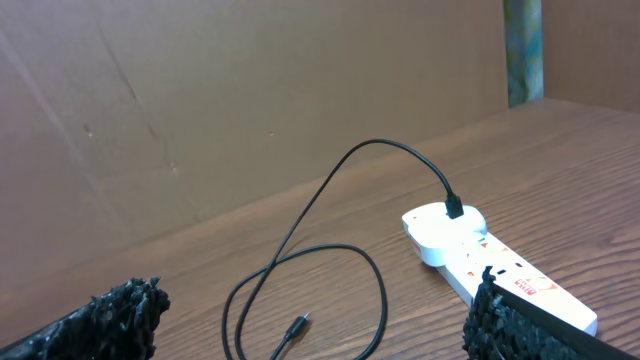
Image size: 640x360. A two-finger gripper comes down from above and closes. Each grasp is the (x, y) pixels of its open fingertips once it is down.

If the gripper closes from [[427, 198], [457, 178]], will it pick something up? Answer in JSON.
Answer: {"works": true}

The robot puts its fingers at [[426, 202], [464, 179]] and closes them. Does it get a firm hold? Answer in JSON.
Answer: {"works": true}

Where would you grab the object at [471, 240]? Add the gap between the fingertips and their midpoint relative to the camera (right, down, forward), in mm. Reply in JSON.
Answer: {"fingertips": [[434, 195], [455, 182]], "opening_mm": 29, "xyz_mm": [123, 10, 311]}

